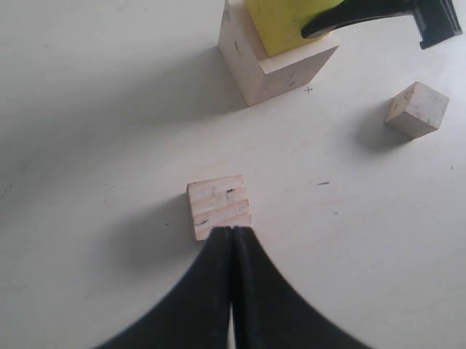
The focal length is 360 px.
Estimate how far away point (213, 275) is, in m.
0.09
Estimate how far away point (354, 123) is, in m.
0.40
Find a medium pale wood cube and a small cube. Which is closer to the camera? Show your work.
Medium pale wood cube: pixel (219, 203), depth ≈ 30.4 cm
Small cube: pixel (418, 109), depth ≈ 36.4 cm
Depths: 30.4 < 36.4
Answer: medium pale wood cube
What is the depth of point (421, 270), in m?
0.36
